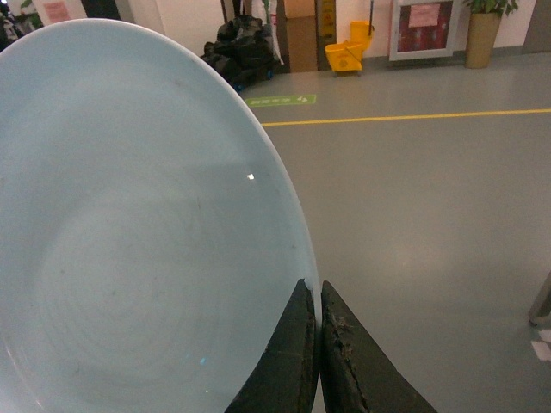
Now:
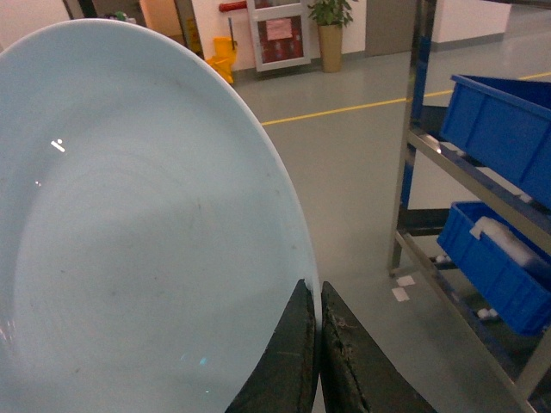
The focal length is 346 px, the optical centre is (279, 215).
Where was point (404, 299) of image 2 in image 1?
[546, 359]
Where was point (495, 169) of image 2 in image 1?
out of view
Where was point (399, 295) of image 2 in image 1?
[541, 352]
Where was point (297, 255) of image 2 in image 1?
moved
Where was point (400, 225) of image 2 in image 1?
out of view
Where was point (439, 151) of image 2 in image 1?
out of view
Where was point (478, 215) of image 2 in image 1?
out of view
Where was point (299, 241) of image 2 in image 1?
moved
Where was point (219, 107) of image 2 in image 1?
moved
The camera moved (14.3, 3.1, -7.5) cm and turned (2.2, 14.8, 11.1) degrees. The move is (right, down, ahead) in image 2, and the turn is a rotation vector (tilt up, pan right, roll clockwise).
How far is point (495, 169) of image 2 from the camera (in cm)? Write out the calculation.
In image 1: out of view, so can't triangulate
Depth by eye: about 83.1 cm
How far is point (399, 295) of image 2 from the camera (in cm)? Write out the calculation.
In image 1: (541, 352)
Lens distortion: small
Corrected for the turn = (541, 352) rotated by (-2.2, -14.8, -11.1) degrees = (442, 308)
Disparity in x = 442 - 399 = 43 px
Pixels from centre = 442 - 279 = 163 px
Depth = (focal length * move right - pixels from centre * move ahead) / disparity = (346 * 14.3 - 163 * (-7.5)) / 43 = (4947.8 - (-1222.5)) / 43 = 6170.3 / 43 = 143.5 cm
